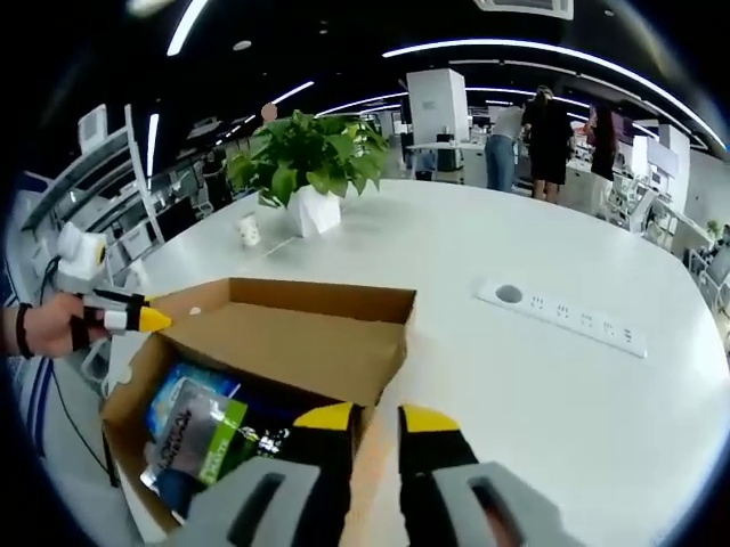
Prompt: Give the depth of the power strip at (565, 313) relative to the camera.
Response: 259 millimetres

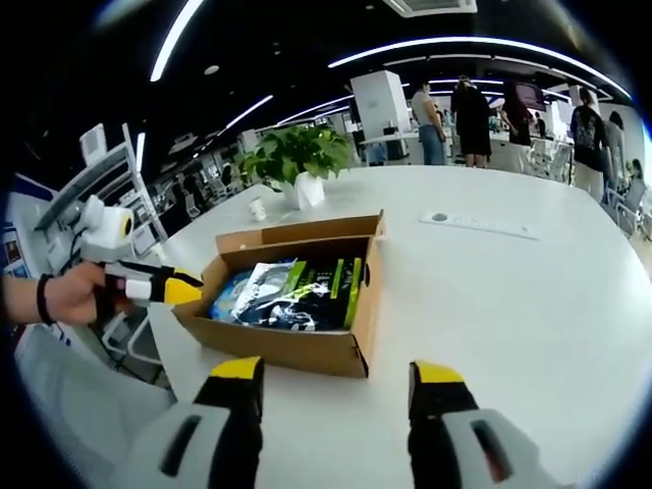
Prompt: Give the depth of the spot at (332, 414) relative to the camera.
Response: 181 millimetres

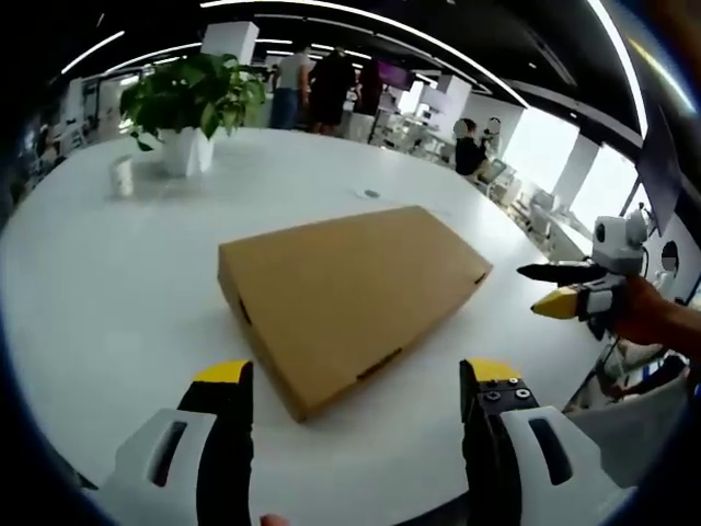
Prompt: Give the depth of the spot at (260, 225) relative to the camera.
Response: 358 millimetres

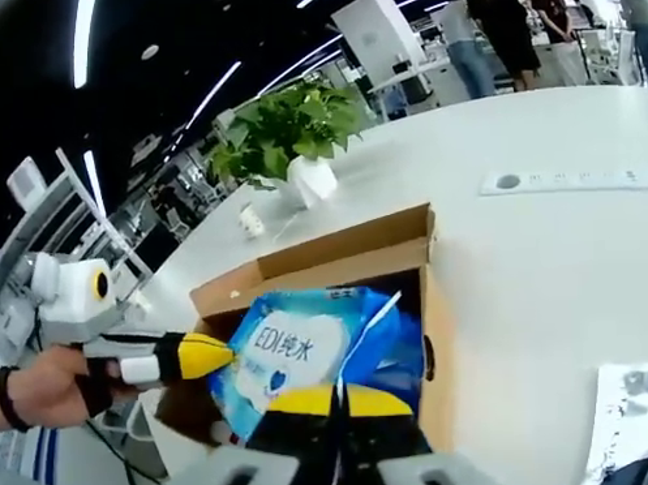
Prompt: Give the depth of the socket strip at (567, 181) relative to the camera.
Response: 266 millimetres

